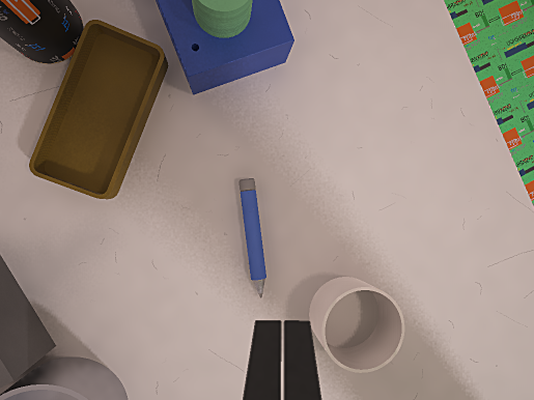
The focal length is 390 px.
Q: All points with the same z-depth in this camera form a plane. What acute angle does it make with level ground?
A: Around 6°.
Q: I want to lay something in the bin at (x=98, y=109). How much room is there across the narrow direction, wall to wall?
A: Around 5.4 centimeters.
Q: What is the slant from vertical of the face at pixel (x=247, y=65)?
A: Around 0°.
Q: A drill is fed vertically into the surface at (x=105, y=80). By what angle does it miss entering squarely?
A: Around 0°.
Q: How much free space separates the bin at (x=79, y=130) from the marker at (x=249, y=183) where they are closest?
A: Around 8.4 centimeters.
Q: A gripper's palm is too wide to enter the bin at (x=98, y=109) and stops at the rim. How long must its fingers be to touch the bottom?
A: Around 1.7 centimeters.
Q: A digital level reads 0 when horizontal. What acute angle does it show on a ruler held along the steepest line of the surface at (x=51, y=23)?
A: Around 90°.
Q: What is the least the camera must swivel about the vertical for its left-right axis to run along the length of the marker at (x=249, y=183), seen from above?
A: Around 83°.
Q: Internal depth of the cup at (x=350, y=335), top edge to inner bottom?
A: Around 4.3 centimeters.
